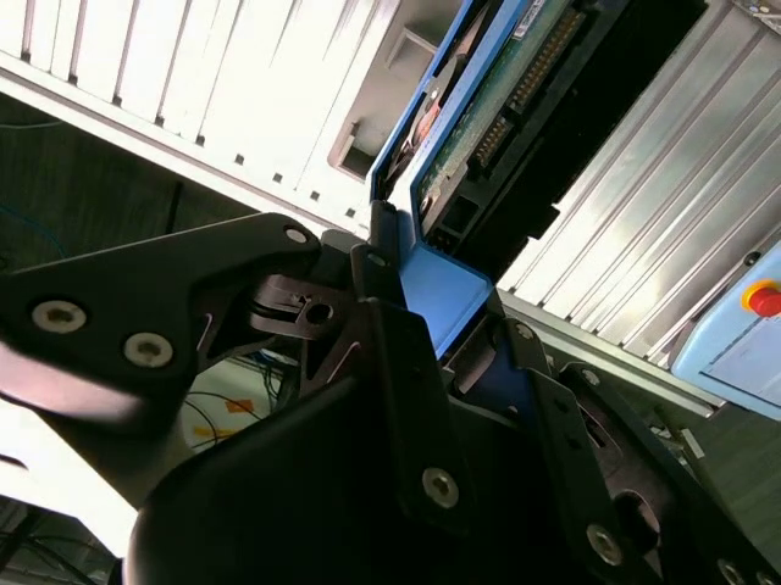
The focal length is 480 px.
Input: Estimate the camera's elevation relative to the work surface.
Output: Roughly 46.5 centimetres.
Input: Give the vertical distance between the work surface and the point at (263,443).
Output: Roughly 41.8 centimetres.
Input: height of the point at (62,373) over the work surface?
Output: Roughly 41.8 centimetres.
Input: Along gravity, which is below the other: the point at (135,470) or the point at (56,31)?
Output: The point at (56,31).
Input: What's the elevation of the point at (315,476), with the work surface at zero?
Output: Roughly 42.1 centimetres.
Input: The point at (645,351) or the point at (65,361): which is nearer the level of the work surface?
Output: The point at (645,351).
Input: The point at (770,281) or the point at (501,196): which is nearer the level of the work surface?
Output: The point at (770,281).
